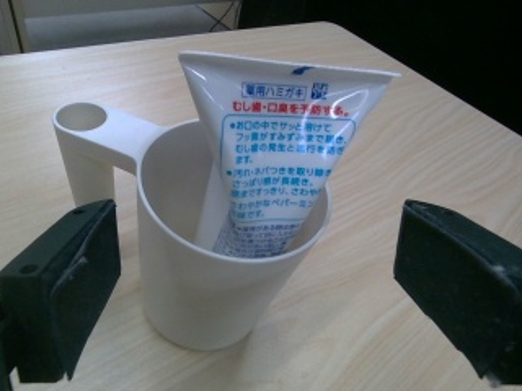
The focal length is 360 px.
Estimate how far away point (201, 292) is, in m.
0.133
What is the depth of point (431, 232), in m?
0.082
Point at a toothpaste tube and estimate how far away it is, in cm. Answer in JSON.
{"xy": [283, 109], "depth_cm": 9.8}
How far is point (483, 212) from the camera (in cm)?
30.6
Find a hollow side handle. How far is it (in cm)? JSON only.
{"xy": [105, 137], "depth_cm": 13.6}
